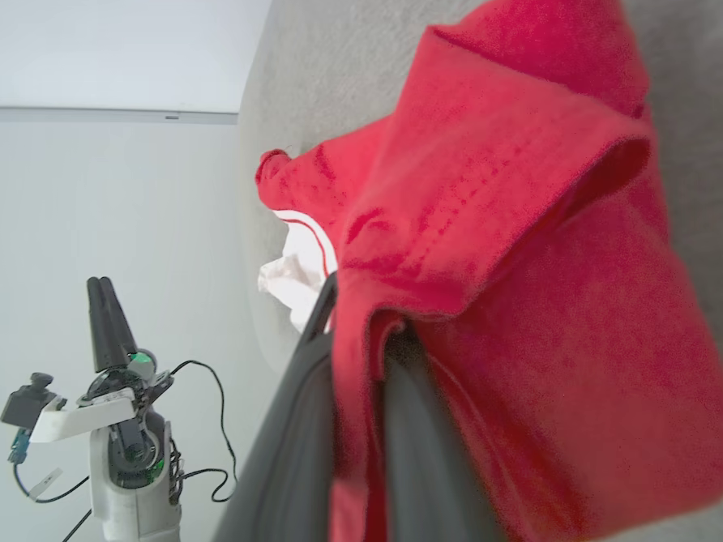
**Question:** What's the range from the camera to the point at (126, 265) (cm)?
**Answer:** I'd say 99.1 cm.

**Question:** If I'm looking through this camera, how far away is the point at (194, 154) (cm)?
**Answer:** About 107.0 cm from the camera.

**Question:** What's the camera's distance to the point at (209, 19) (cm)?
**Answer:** Roughly 71.1 cm.

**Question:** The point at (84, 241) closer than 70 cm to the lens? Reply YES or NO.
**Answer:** NO

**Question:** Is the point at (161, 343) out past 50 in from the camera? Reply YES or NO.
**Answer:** NO

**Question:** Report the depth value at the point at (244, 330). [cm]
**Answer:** Somewhere near 109.8 cm.

